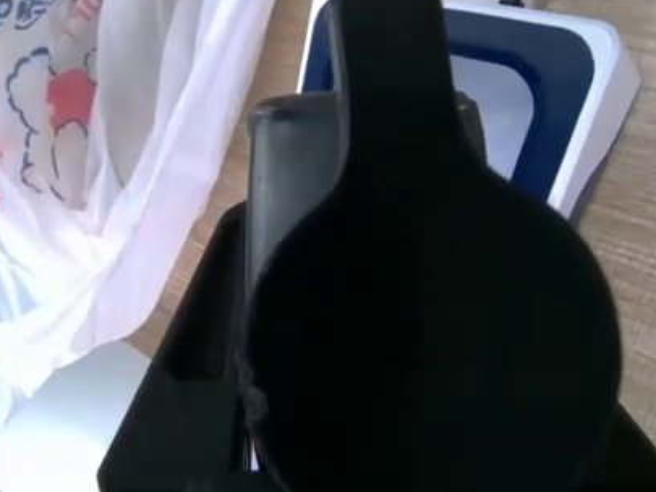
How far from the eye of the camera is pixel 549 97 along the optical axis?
13.9cm

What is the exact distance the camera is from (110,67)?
0.304 metres

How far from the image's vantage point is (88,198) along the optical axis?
0.327 m

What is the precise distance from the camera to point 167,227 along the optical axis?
0.748ft

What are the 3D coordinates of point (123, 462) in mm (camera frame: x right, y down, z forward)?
(-27, 29, 68)

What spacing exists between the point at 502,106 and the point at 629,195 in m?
0.076

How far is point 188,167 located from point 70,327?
0.268 feet

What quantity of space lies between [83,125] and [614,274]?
0.309 m

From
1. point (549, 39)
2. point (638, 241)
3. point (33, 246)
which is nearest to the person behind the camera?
point (549, 39)

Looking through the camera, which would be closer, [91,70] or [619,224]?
[619,224]

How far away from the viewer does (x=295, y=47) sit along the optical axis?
0.845ft

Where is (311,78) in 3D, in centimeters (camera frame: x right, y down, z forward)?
(-0.6, -5.5, 17.4)

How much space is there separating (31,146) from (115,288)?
0.553ft

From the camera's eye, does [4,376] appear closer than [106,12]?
Yes

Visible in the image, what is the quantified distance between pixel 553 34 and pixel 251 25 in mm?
118

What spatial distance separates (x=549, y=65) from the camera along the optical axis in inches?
5.42

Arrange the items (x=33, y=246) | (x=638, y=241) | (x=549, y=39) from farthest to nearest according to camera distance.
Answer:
(x=33, y=246), (x=638, y=241), (x=549, y=39)

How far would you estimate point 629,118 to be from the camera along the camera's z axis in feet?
0.625

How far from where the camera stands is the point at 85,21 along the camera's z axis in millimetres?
317

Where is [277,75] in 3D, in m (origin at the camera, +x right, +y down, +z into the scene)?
(-0.025, -0.085, 0.262)

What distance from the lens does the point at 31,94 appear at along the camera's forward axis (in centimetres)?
31.6

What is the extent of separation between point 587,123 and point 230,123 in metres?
0.147

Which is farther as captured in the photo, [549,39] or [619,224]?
[619,224]
